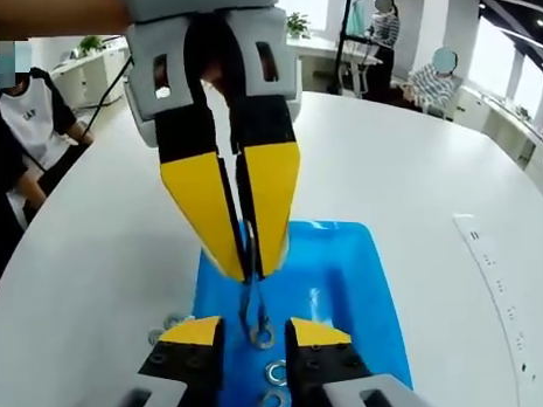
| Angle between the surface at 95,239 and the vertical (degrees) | 90 |
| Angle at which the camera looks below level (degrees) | 42 |
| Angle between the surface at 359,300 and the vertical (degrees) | 9 |
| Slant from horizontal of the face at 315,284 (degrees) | 4 |
